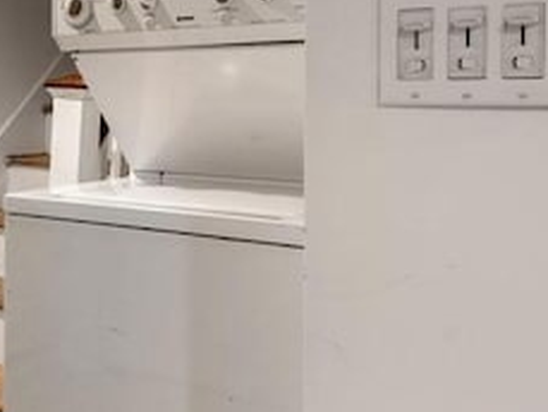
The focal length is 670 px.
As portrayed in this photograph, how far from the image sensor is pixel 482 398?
782 mm

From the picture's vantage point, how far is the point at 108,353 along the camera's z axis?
1.16 meters

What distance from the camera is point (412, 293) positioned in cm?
79

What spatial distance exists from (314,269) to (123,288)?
0.44 meters

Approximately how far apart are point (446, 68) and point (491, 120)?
7cm

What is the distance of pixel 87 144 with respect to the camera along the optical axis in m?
1.87

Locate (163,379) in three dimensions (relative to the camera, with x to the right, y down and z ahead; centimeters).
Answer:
(-18, 27, 112)

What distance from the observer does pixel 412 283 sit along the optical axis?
79 cm

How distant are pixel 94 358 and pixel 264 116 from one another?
0.54m

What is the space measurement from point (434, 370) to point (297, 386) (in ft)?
0.90

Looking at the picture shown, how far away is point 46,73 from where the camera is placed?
2863mm

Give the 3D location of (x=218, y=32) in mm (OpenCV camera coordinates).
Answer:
(-103, -318, 1197)

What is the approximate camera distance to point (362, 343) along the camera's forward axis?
825mm

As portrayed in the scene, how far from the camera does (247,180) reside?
1.40 m

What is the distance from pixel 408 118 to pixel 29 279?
795 mm

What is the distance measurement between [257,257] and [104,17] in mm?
597

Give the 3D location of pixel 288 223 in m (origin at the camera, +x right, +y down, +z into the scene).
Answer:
(0.01, 0.02, 1.00)

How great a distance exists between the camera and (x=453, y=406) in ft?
2.61
